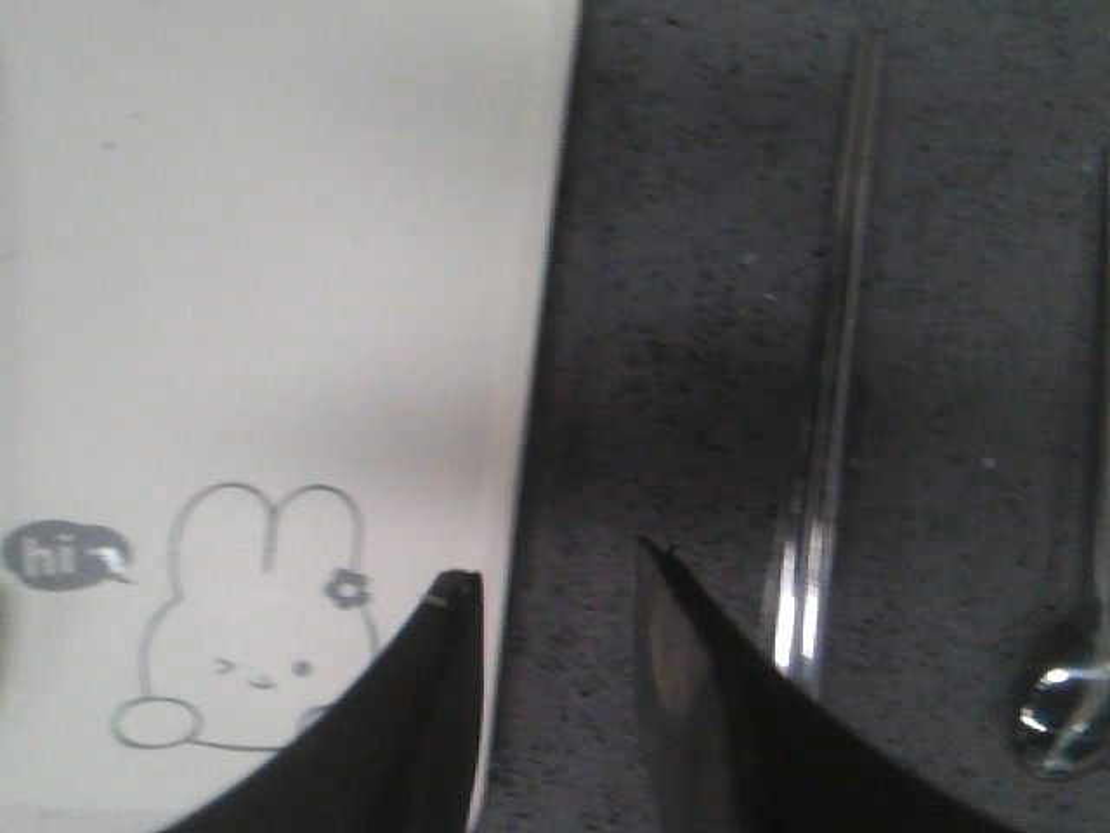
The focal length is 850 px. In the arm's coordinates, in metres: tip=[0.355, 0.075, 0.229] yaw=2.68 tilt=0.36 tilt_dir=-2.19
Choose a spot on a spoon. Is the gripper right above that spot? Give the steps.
Spoon: pixel (1065, 710)
Spot straight below the gripper: (541, 515)
Error right in the picture ≈ 0.150 m
Error up in the picture ≈ -0.061 m
Picture right, in the arm's axes = (cos(yaw), sin(yaw)) = (cos(2.68), sin(2.68)) = (-0.895, 0.445)
Picture up, in the arm's axes = (-sin(yaw), cos(yaw)) = (-0.445, -0.895)
Move = error right × picture right + error up × picture up = 0.150 × (-0.895, 0.445) + (-0.061) × (-0.445, -0.895) = (-0.107, 0.121) m
New position = tip + move = (0.355, 0.075) + (-0.107, 0.121) = (0.248, 0.196) m
Distance to move = √((-0.107)² + 0.121²) = 0.162 m
Lined up (within 0.02 m)? 0.162 ≥ 0.02, so no
